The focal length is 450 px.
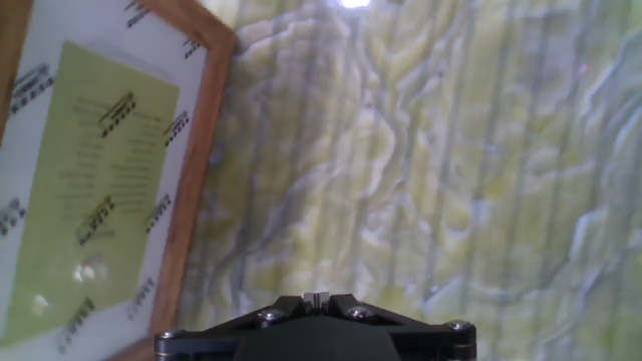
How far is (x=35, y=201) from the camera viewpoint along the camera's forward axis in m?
0.293

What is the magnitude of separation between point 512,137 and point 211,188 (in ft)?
1.053

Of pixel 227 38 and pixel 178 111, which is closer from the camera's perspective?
pixel 178 111

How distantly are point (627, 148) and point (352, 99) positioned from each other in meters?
0.290

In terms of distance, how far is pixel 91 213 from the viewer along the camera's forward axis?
345 mm

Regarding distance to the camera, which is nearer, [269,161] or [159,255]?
[159,255]

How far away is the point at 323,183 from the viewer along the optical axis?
18.90 inches

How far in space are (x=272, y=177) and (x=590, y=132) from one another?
13.20 inches

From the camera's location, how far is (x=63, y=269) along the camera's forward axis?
13.02 inches

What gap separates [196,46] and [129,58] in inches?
3.45

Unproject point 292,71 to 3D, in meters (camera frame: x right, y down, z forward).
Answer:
(-0.034, -0.110, 0.478)

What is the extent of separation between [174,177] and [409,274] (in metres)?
0.260

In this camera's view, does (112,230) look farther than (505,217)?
No

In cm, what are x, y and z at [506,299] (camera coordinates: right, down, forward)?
(19.1, 12.9, 47.9)

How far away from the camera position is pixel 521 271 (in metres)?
0.478

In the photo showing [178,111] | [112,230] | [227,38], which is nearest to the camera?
[112,230]

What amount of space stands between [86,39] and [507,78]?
38.8cm

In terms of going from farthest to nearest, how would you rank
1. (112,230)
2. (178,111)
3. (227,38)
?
(227,38)
(178,111)
(112,230)

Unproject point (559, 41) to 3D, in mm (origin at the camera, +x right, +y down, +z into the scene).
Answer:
(244, -140, 472)

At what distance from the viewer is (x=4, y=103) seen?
25.6 cm

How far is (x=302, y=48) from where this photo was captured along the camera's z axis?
47.7 cm

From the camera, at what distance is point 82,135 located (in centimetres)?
31.8

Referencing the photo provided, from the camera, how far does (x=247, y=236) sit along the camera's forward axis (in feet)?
1.583
